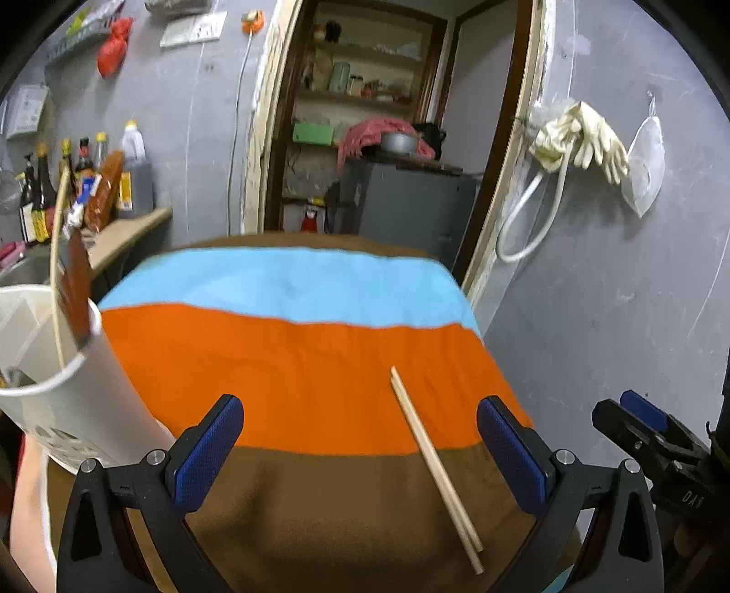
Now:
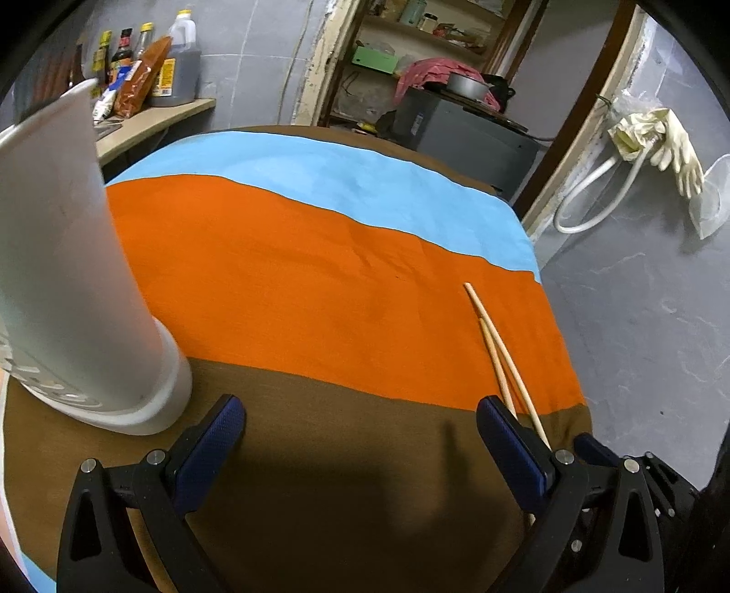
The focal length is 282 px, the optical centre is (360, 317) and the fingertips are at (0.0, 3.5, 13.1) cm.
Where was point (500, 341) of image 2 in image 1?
[415, 400]
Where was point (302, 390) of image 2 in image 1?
[256, 457]
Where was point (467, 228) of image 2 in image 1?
[391, 300]
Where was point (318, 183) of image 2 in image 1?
[259, 292]
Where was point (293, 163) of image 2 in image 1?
[236, 278]
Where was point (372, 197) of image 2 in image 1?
[305, 294]
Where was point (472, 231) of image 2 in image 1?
[396, 301]
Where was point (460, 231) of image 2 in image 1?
[383, 305]
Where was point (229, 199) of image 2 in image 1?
[191, 322]
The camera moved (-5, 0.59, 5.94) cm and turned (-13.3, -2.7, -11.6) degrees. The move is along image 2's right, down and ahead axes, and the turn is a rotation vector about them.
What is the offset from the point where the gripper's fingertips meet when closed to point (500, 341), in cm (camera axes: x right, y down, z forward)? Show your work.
Same point in image 1: (415, 400)
Lens distortion: too large to triangulate
Depth by eye ≈ 18.9 cm
Right of the camera ≈ 10.3 cm
Down from the camera ≈ 1.8 cm
Offset = (right, down, depth) - fingertips = (10.3, 1.8, 18.9) - (0.0, 3.5, 13.1) = (10.3, -1.7, 5.8) cm
If I closed now, would that point be between the fingertips? no
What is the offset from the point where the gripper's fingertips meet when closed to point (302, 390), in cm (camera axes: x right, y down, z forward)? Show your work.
Same point in image 1: (256, 457)
Lens distortion: too large to triangulate
Depth by eye ≈ 13.2 cm
Right of the camera ≈ -2.9 cm
Down from the camera ≈ 3.5 cm
Offset = (right, down, depth) - fingertips = (-2.9, 3.5, 13.2) - (0.0, 3.5, 13.1) = (-2.9, 0.0, 0.1) cm
If I closed now, would that point be between the fingertips? maybe
